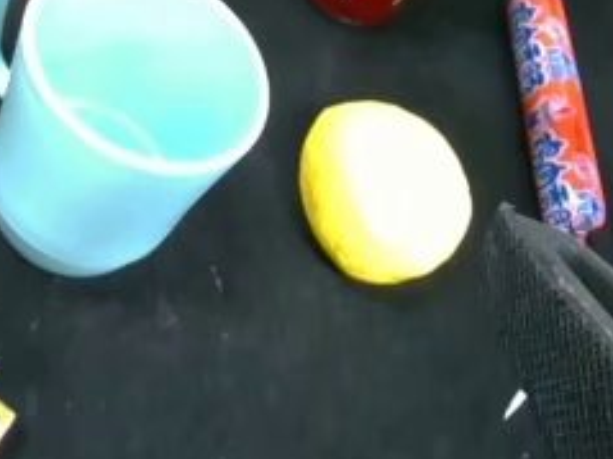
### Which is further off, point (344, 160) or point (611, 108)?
Point (611, 108).

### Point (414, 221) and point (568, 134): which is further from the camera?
Point (568, 134).

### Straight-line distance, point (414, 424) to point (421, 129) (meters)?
0.120 meters.

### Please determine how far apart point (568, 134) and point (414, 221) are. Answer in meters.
0.139 meters.

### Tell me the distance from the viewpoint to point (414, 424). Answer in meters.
0.353 meters.

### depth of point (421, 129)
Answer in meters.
0.360 meters.

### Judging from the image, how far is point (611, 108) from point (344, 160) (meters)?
0.237 meters.

